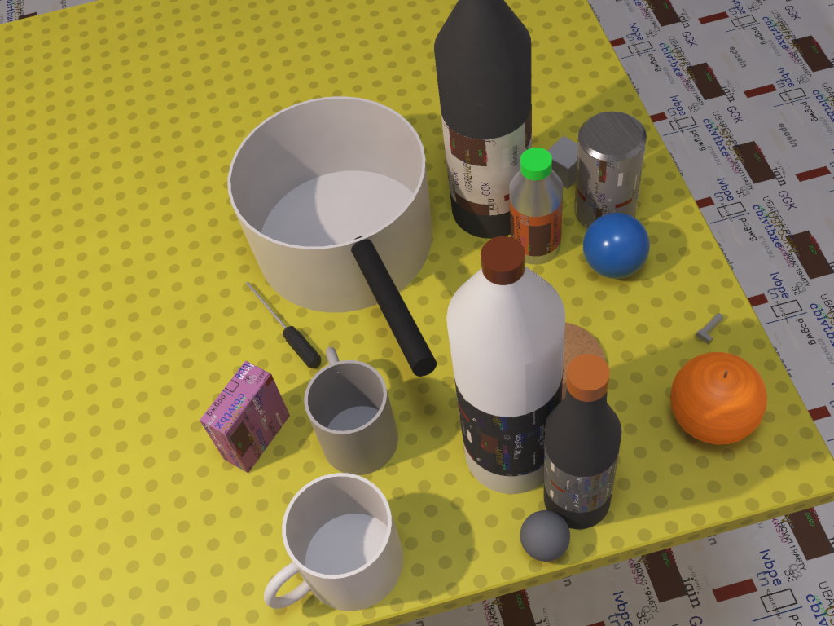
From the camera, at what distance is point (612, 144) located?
3.165 feet

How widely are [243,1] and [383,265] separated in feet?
1.920

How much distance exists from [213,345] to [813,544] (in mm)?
1092

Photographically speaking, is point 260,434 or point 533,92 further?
point 533,92

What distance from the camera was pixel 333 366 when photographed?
0.901 m

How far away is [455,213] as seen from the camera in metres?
1.071

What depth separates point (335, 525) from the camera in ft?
2.972

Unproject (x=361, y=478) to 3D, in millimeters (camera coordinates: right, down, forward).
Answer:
(-47, 139, 837)

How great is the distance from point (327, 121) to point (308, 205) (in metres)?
0.100

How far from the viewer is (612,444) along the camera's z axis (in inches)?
30.26

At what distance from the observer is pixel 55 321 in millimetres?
1068

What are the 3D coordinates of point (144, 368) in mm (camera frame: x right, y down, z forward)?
(-281, 57, 1024)

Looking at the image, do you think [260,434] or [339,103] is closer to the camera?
[260,434]

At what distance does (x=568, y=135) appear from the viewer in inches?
44.84

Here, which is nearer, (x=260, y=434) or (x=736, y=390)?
(x=736, y=390)

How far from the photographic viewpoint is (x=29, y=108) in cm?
125.3

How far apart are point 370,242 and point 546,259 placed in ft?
0.668

